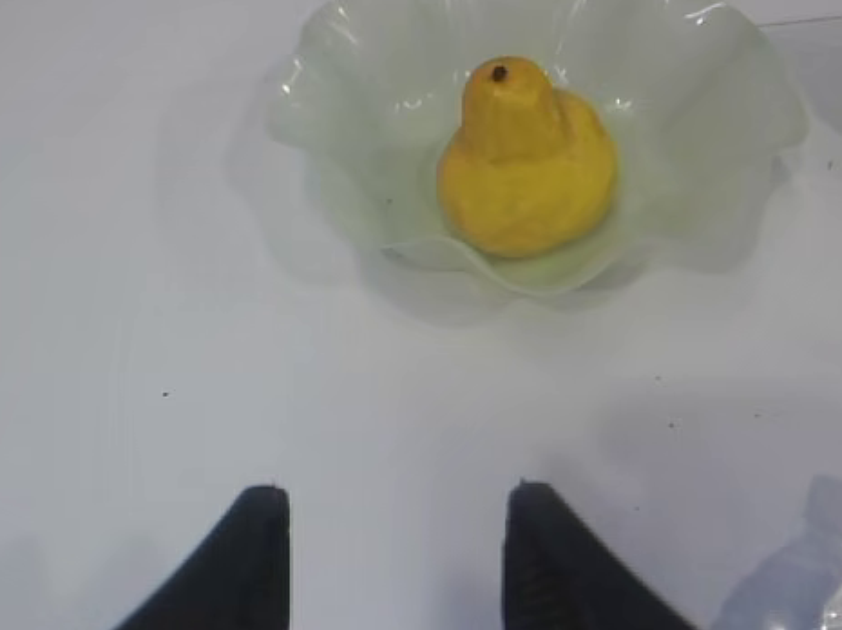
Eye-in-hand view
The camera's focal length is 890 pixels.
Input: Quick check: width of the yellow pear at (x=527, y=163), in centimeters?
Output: Approx. 6.9cm.
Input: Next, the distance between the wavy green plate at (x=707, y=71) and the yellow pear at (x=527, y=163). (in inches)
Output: Approx. 4.8in.
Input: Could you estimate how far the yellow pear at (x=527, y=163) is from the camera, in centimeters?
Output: Approx. 34.6cm.
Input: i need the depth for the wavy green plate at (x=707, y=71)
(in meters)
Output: Approx. 0.407m.
